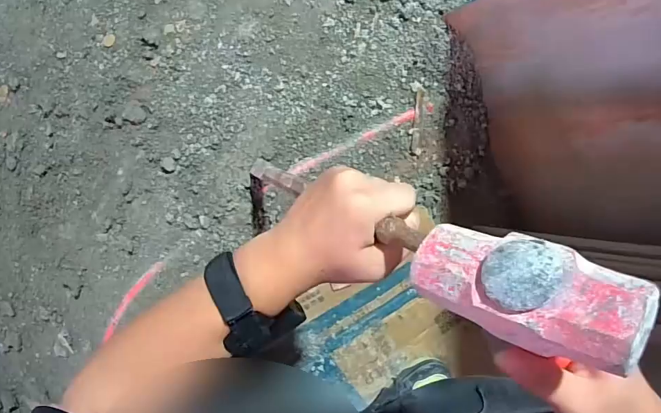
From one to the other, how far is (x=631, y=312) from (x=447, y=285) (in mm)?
80

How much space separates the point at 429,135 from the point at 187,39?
38.2 centimetres

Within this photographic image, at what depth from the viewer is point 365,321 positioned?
0.629 metres

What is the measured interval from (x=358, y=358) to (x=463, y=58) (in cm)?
48.6

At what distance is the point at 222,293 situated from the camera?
27.4 cm

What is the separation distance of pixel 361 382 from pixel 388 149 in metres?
0.371

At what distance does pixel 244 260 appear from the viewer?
0.941 ft

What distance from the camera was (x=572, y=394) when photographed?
7.20 inches

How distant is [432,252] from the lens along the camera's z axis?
0.190 m

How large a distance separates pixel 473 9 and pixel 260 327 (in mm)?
489

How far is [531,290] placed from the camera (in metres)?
0.145

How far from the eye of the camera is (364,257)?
26.6 centimetres

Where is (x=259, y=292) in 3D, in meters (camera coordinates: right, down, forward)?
(-0.048, 0.057, 0.278)

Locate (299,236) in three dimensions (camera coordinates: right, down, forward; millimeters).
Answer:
(-21, 20, 285)

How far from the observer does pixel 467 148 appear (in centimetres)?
63.8

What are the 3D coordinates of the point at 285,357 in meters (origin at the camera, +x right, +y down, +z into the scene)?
(-0.073, 0.220, 0.598)

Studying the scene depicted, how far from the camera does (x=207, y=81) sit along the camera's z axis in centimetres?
53.5
